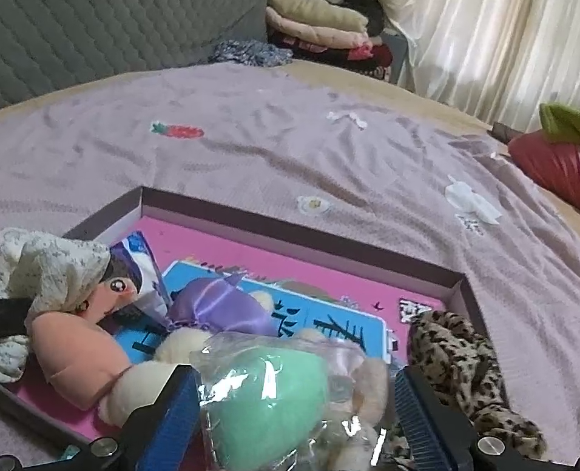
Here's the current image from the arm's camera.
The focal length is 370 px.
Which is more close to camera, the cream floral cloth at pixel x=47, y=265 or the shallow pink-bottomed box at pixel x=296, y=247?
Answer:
the cream floral cloth
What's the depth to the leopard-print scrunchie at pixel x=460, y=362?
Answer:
roughly 14.8 centimetres
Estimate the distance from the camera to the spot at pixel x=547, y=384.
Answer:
roughly 23.1 centimetres
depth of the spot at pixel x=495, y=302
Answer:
roughly 31.1 centimetres
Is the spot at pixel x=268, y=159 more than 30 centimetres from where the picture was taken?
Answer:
yep
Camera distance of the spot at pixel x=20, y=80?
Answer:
roughly 53.1 centimetres
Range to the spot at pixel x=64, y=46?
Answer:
roughly 60.9 centimetres
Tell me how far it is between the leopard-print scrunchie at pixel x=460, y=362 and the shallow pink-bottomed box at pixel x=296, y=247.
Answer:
roughly 18.9 centimetres
